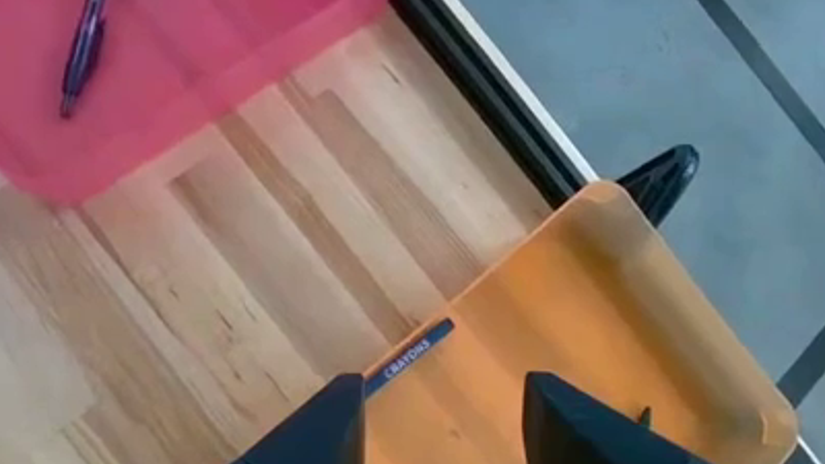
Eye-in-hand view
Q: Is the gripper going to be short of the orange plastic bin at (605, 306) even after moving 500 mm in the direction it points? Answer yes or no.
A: no
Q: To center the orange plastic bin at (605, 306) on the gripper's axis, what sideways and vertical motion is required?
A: right: 127 mm; down: 107 mm
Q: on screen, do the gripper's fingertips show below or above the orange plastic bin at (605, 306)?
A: below
